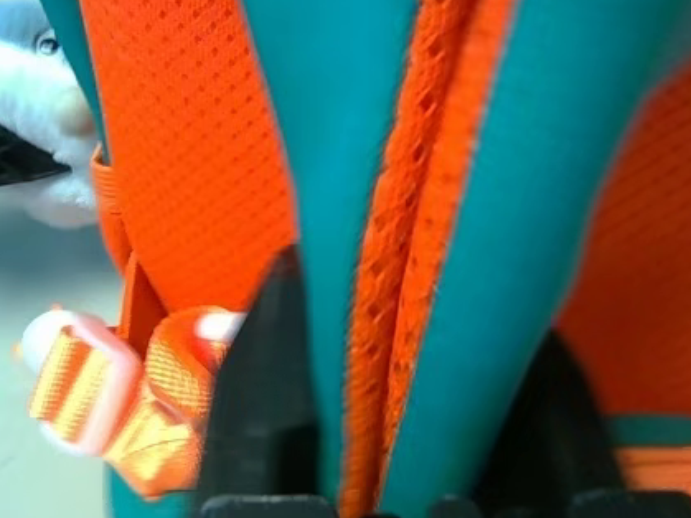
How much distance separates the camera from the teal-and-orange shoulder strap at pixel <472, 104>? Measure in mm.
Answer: Looks like 58mm.
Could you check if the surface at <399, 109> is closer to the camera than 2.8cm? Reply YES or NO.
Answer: NO.
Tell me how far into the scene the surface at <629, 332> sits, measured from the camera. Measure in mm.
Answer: Close to 119mm.
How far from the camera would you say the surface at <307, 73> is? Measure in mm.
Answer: It's roughly 70mm from the lens.
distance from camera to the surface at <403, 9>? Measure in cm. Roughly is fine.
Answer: That's 6cm.
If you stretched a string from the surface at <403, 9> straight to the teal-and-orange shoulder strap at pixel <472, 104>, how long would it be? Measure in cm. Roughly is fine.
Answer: It's about 1cm.
